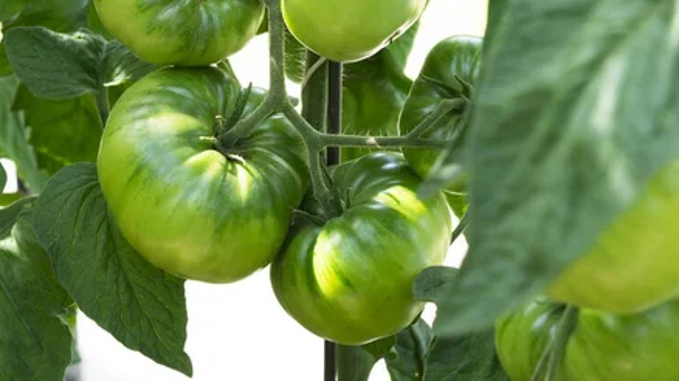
The estimated depth of the tomato leaf at (110, 270) from the camera is 67.8 cm.
The estimated depth of the green tomato at (199, 177) from the camera is 61.3 cm.
The estimated depth of point (5, 287) from the camera is 72.0 cm.
The estimated depth of point (644, 121) from the camera is 38.6 cm.
The estimated depth of point (75, 253) from the camera is 67.9 cm.
The estimated depth of point (194, 171) from the camera is 61.4 cm.
The segment joining the tomato leaf at (110, 270) and point (644, 121) has a length of 33.1 cm.
